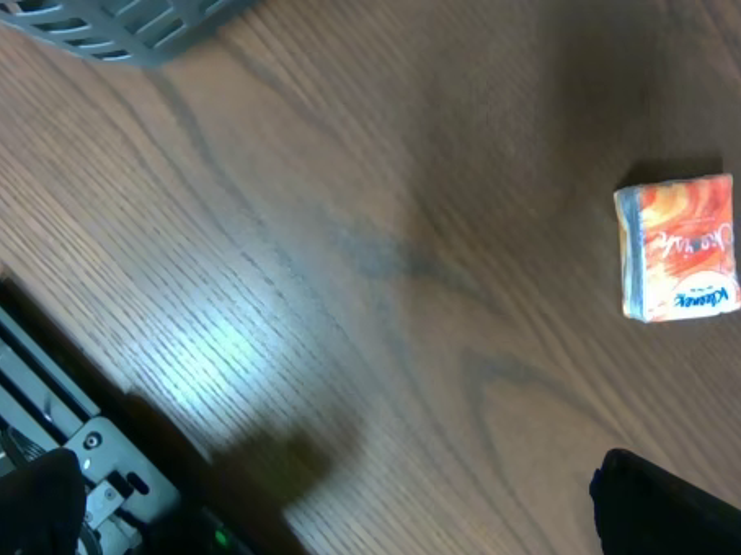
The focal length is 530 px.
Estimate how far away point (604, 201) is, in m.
0.303
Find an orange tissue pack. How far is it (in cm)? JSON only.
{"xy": [676, 213], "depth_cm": 27.1}
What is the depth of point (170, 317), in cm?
31.8
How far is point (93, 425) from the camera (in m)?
0.295
